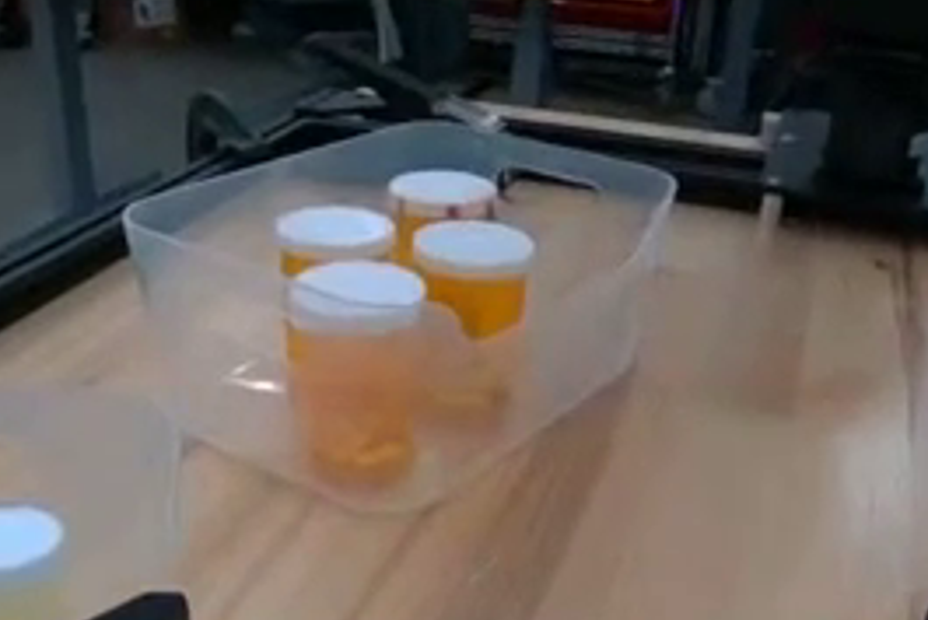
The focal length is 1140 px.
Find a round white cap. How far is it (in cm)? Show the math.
Position in the image: (464, 246)
Edge pixels: (414, 248), (534, 248)
Size in the image = 534 − 414 = 120 px
Real size ≈ 4.5 cm
Distance from the camera = focal length × real size / size in the image = 1140 × 4.5 / 120 = 42.8 cm
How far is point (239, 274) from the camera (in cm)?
38.6
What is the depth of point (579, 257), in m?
0.610
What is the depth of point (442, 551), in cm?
37.9
